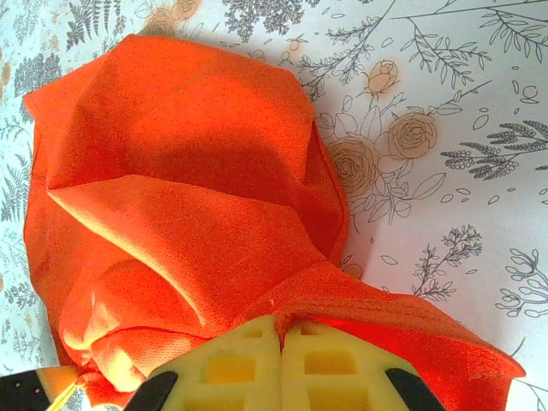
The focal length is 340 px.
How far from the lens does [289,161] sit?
0.200 meters

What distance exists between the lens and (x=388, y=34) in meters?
0.194

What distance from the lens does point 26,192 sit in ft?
1.470

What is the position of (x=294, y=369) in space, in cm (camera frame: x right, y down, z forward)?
(0.4, 3.1, 6.4)

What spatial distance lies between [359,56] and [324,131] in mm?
49

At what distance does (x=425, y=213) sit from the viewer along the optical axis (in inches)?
7.29

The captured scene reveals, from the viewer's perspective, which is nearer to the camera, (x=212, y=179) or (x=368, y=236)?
(x=368, y=236)

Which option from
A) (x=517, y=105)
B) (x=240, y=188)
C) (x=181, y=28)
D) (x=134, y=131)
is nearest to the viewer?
(x=517, y=105)

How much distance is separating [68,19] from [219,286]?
0.411 metres

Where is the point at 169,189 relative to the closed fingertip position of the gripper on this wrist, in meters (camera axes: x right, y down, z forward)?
(-0.057, -0.044, 0.082)

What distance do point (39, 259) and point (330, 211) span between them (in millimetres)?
364

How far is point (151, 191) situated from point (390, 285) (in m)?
0.145

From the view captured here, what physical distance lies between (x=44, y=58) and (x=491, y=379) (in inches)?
20.96

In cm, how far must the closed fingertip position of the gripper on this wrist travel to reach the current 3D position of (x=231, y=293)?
4.4

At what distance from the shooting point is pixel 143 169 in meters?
0.255

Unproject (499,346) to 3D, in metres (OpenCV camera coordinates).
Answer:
(0.113, 0.072, 0.168)

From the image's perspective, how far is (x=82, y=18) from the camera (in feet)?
1.200

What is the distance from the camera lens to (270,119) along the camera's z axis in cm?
20.6

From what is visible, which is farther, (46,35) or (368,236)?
(46,35)

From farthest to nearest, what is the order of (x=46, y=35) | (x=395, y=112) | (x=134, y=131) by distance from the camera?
(x=46, y=35)
(x=134, y=131)
(x=395, y=112)

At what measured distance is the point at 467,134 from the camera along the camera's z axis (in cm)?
17.3

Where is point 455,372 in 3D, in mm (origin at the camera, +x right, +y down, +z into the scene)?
(59, 56, 110)

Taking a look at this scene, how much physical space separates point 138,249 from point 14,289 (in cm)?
46.6

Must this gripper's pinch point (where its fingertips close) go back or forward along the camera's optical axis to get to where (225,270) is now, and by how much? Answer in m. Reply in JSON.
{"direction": "forward", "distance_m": 0.047}

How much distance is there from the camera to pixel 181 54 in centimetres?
25.3

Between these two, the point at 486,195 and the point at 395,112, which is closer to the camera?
the point at 486,195

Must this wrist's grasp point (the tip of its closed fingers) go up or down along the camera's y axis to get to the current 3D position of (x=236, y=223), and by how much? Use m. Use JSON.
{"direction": "up", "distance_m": 0.027}
